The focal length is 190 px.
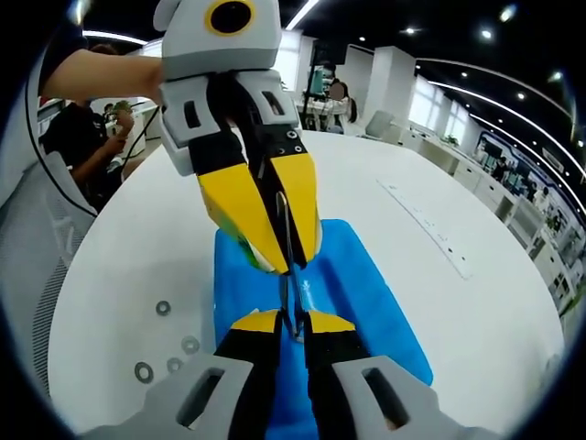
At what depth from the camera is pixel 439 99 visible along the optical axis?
11.434 ft

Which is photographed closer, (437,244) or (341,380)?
(341,380)

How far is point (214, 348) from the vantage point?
0.395 ft

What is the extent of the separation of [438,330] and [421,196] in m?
0.352

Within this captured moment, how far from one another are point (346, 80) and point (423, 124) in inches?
97.87

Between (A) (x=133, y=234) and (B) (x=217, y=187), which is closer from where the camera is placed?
(B) (x=217, y=187)

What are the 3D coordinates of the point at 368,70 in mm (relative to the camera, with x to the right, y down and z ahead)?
(1729, -3637, 3242)

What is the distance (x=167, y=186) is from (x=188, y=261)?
7.58 inches

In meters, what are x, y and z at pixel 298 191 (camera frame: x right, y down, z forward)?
(0.002, -0.014, 0.082)

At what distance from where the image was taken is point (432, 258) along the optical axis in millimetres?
235

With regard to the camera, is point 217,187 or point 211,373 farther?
point 217,187

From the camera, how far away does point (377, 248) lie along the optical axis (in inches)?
9.36

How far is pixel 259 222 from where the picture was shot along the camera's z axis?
72 mm

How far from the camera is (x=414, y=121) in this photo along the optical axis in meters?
3.902

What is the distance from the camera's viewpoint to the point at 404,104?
3.187 meters

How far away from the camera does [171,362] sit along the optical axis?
100 mm

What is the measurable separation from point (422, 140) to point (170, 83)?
10.461 feet
